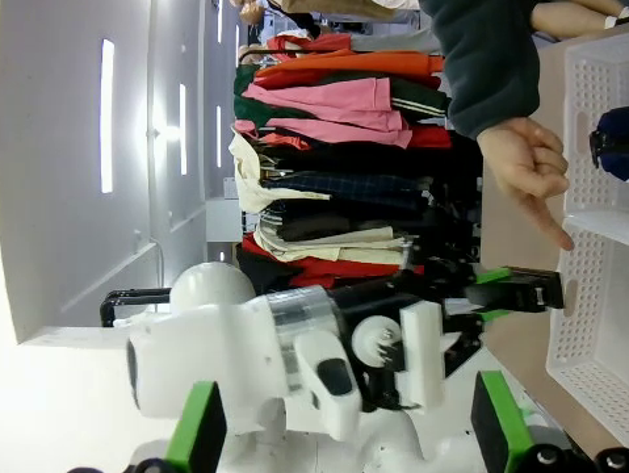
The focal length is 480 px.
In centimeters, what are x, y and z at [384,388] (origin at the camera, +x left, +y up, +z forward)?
(-5.1, -11.2, 33.8)

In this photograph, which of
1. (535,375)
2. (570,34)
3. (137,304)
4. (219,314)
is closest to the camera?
(219,314)

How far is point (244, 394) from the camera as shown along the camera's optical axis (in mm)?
350

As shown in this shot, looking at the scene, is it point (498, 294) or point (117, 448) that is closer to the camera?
point (498, 294)

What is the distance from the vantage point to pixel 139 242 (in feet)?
11.73

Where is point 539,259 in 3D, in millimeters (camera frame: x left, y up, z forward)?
(-374, -37, 735)

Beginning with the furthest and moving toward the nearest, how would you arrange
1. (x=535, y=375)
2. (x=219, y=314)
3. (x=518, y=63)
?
1. (x=535, y=375)
2. (x=518, y=63)
3. (x=219, y=314)

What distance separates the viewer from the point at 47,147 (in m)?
2.23

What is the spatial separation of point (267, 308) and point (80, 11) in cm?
292.1

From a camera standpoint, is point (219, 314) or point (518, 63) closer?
point (219, 314)

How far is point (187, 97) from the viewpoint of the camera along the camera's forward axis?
4837 mm

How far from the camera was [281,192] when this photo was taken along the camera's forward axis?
1.89 meters

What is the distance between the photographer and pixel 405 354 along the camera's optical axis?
31.7cm

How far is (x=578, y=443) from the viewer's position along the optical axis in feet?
1.91

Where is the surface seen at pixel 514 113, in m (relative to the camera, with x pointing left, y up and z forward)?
(-0.190, 0.119, 0.420)

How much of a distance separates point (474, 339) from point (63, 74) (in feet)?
8.88

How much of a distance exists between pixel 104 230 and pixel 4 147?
1159 mm

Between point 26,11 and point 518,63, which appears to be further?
point 26,11

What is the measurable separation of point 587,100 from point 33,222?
2345 mm

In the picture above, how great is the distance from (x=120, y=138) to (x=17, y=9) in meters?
1.48

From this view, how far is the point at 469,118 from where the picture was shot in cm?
44.1

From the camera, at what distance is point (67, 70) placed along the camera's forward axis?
2.40 metres

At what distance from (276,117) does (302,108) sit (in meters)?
0.13
